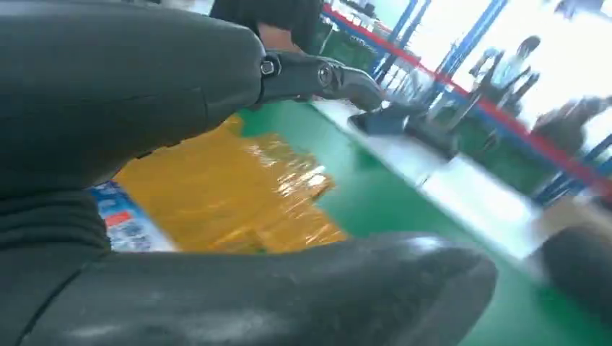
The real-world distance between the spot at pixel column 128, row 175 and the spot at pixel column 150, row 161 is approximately 0.04 meters.
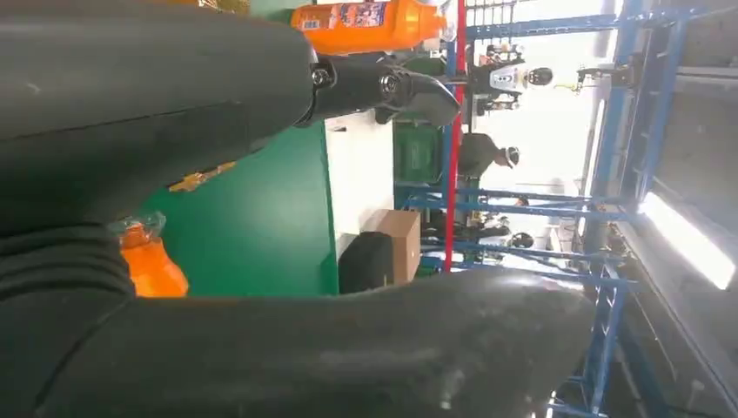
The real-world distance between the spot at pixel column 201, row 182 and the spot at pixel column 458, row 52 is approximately 1.99 meters.
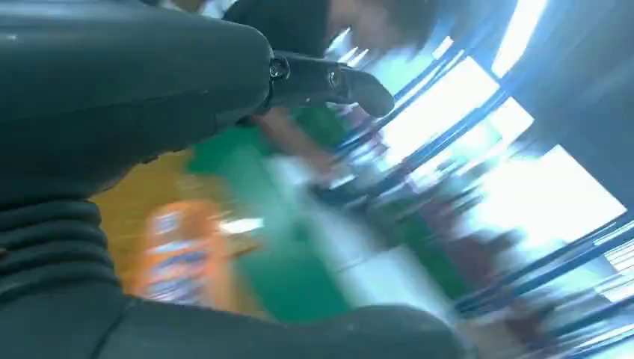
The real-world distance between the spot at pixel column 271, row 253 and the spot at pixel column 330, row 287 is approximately 0.15 meters.
